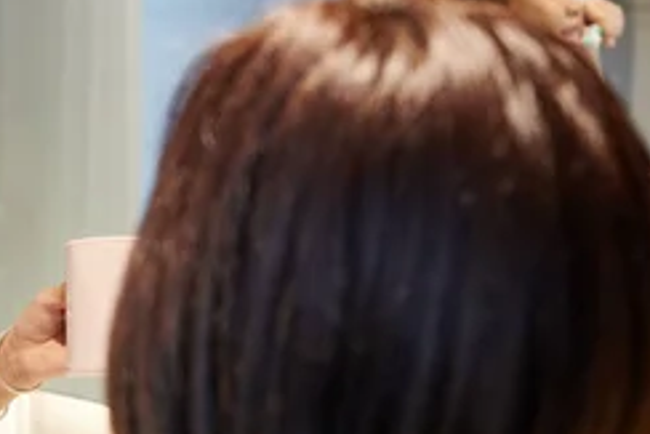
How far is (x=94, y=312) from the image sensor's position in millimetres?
1069

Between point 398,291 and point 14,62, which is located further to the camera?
point 14,62

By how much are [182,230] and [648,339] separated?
138 mm

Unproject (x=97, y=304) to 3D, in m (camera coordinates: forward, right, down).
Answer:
(1.07, -0.14, 0.05)

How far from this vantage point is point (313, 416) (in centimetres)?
49

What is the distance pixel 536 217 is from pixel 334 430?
8 cm

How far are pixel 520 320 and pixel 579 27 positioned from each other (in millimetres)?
690

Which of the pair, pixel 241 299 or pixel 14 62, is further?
pixel 14 62

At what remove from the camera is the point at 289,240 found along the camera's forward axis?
0.49 m

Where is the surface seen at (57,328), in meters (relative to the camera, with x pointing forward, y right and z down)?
(1.12, -0.17, 0.07)

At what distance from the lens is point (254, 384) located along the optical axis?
492mm

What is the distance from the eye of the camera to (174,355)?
0.50 m

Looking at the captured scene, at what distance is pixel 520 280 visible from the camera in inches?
19.3

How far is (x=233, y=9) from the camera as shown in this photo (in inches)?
56.9

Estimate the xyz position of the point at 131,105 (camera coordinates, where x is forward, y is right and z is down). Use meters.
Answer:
(1.51, -0.16, -0.10)

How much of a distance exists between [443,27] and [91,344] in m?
0.58

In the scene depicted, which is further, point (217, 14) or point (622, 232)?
point (217, 14)

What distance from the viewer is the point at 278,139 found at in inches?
19.5

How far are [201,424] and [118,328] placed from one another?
0.04m

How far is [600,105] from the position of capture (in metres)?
0.52

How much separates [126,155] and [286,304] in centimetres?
105
